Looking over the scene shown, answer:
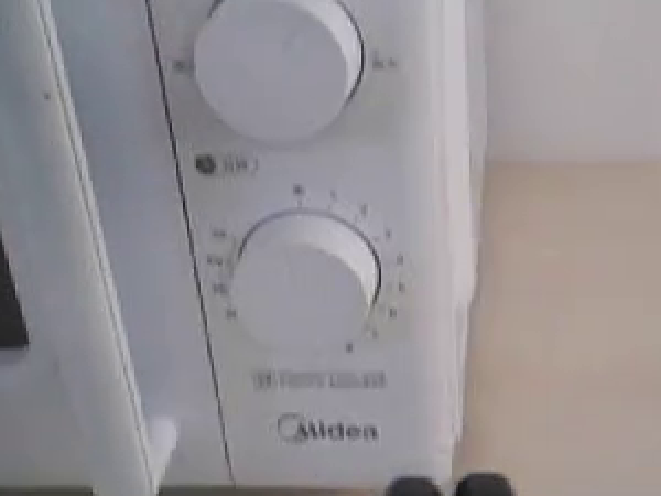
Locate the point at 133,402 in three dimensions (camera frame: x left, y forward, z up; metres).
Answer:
(0.062, 0.357, -0.049)

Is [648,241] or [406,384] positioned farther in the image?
[648,241]

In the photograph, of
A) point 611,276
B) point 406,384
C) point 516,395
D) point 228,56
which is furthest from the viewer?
point 611,276

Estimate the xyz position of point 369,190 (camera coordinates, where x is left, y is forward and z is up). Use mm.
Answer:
(-12, 327, 17)

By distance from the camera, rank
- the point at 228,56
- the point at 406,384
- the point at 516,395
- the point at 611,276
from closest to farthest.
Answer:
1. the point at 228,56
2. the point at 406,384
3. the point at 516,395
4. the point at 611,276

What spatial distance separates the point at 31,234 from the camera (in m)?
0.322

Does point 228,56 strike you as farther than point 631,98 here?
No

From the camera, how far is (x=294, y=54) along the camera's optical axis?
29.9 cm

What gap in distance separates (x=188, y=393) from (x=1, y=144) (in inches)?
4.39

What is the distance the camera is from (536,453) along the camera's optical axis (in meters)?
0.424

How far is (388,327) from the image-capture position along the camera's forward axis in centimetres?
34.9

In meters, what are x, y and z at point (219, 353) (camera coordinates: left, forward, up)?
(0.037, 0.367, -0.035)

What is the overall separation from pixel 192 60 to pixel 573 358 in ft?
0.786

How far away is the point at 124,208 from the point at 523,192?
33.7 centimetres

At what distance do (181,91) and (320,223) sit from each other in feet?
0.182

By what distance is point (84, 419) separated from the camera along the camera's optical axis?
0.357m

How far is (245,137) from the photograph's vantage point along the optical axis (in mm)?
326

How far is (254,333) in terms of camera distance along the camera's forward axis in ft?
1.142

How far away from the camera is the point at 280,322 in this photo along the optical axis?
0.342 metres

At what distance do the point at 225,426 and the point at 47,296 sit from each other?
83 millimetres

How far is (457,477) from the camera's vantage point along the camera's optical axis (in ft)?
1.372

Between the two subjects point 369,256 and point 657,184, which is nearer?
point 369,256

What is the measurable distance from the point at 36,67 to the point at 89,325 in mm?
82
